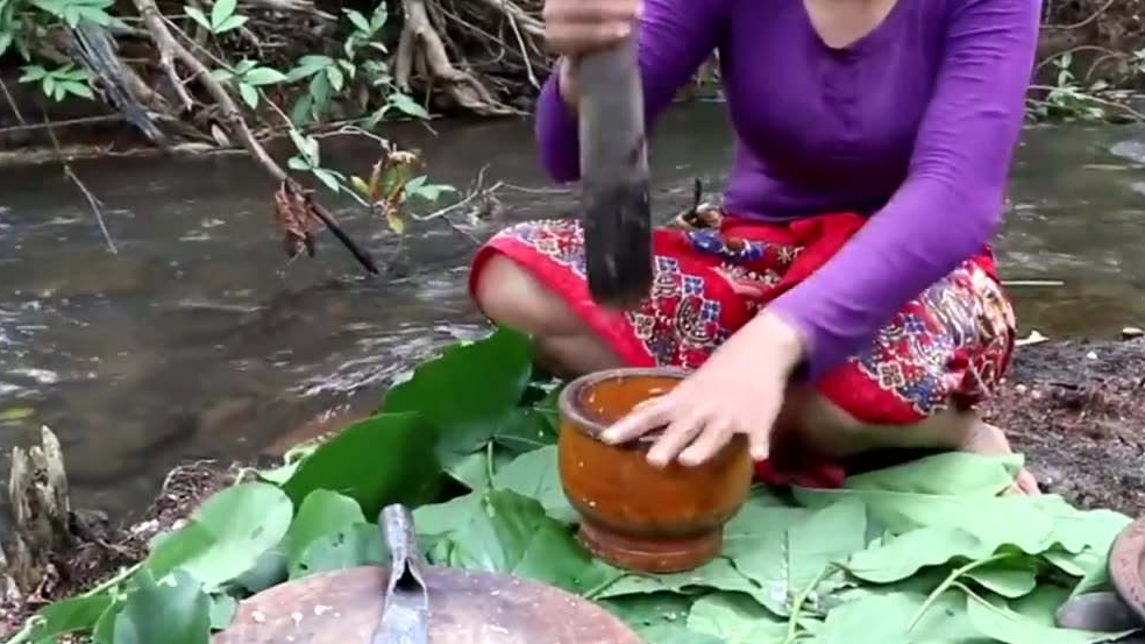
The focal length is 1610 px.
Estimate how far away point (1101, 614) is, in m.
1.391
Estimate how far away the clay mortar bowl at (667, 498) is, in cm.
142.5
